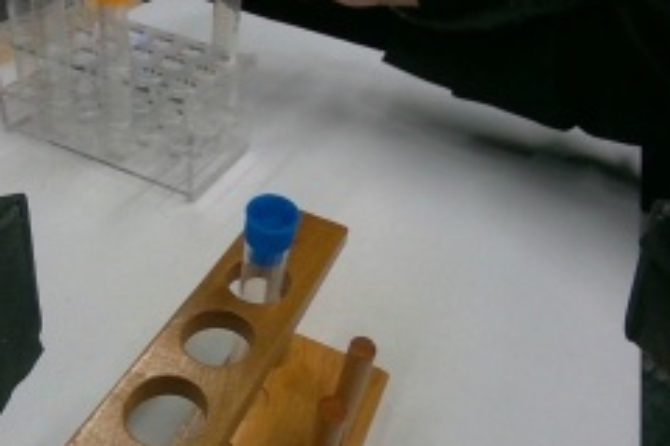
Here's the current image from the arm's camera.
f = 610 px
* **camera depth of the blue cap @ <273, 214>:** 7 in
